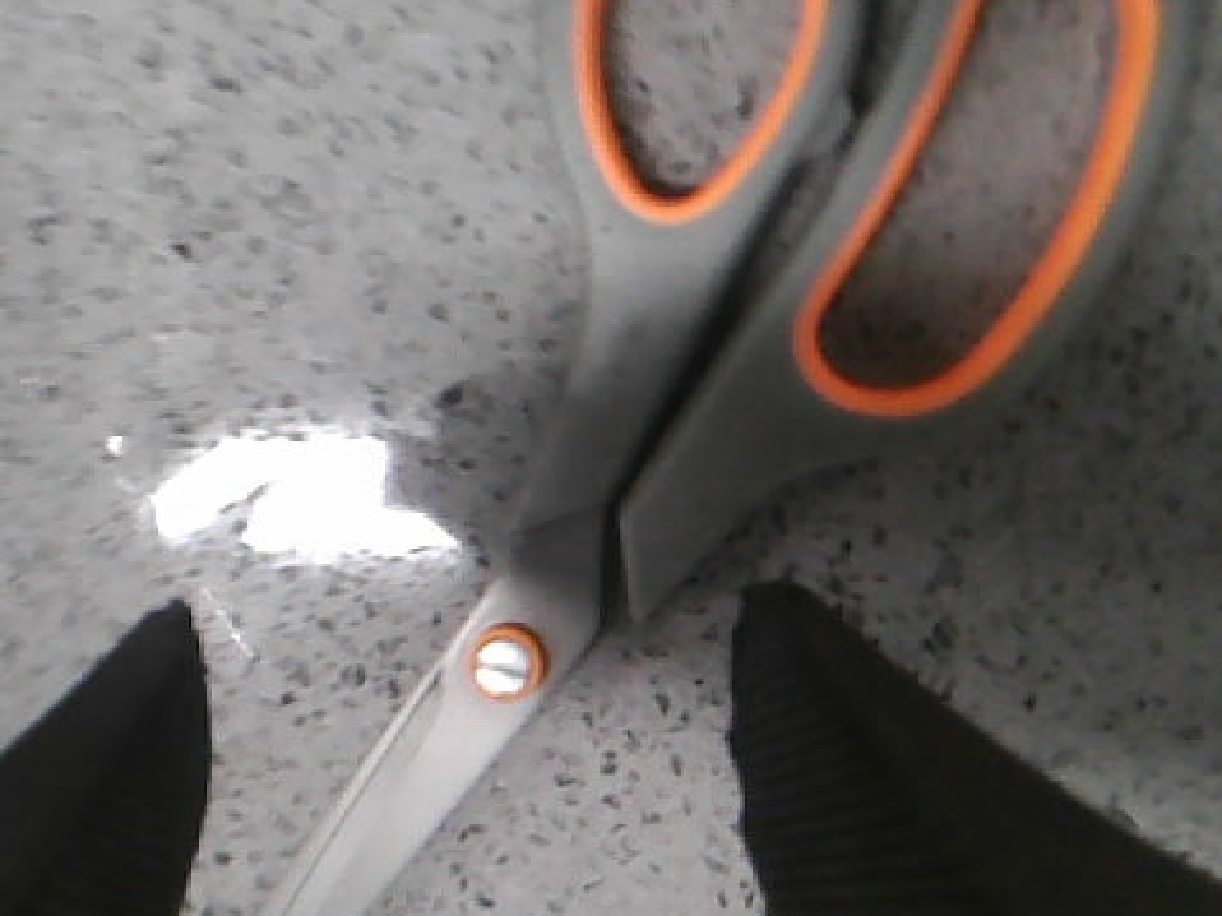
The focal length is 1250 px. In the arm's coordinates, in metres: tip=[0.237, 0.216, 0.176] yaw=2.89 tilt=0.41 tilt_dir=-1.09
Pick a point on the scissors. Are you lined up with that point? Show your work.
Scissors: pixel (705, 401)
Going straight down, the gripper lands at: (589, 568)
Offset right in the picture ≈ 0.016 m
Offset up in the picture ≈ 0.022 m
Picture right, in the arm's axes = (cos(yaw), sin(yaw)) = (cos(2.89), sin(2.89)) = (-0.969, 0.249)
Picture up, in the arm's axes = (-sin(yaw), cos(yaw)) = (-0.249, -0.969)
Move = offset right * picture right + offset up * picture up = 0.016 * (-0.969, 0.249) + 0.022 * (-0.249, -0.969) = (-0.021, -0.017) m
New position = tip + move = (0.237, 0.216) + (-0.021, -0.017) = (0.216, 0.199) m
Length of the move = sqrt((-0.021)^2 + (-0.017)^2) = 0.027 m
Lined up (within 0.02 m)? 0.027 >= 0.02, so no
